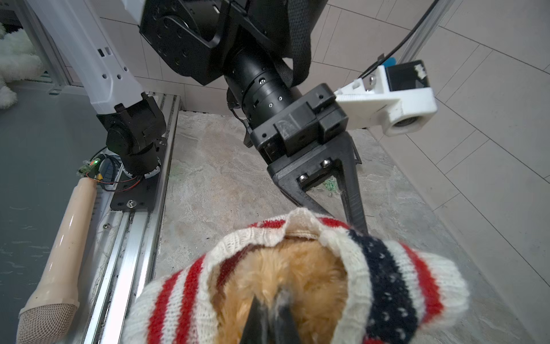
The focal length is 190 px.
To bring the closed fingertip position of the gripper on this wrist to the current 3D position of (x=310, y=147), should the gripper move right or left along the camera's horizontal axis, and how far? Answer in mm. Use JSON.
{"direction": "right", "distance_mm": 36}

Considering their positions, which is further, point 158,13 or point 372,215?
point 372,215

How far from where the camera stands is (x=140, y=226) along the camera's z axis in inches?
13.85

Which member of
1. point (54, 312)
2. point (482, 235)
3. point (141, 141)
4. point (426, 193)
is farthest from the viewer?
point (426, 193)

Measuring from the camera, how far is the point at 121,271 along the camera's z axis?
0.303 meters

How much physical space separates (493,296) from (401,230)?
0.699 feet

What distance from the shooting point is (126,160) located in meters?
0.360

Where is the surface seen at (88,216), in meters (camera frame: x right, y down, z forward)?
(-0.291, 0.048, 0.318)

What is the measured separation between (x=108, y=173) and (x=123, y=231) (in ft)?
0.460

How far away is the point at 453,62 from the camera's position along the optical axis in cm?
54.2

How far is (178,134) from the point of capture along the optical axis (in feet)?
1.711

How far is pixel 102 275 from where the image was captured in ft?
0.958

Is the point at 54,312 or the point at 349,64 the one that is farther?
the point at 349,64

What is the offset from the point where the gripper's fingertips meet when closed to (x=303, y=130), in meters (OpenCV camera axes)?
(0.027, -0.085, 0.039)

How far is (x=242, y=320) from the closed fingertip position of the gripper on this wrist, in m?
0.017

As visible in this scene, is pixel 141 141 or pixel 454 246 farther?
pixel 454 246

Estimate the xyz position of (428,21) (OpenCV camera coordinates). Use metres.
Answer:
(0.492, -0.460, 0.580)

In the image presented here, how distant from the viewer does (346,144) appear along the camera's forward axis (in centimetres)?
14.6

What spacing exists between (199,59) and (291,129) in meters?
0.123

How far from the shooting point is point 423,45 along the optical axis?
0.616 meters

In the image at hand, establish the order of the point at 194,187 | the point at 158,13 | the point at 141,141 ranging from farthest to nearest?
the point at 194,187
the point at 141,141
the point at 158,13

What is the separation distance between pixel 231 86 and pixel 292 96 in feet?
0.231

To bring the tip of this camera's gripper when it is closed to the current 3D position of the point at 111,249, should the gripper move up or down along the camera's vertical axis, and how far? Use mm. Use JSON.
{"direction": "down", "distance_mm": 48}

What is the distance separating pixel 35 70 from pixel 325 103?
78.4 cm

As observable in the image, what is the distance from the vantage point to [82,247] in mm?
287

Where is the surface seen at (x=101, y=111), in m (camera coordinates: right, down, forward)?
(-0.238, -0.101, 0.282)

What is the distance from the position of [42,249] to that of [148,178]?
0.589 feet
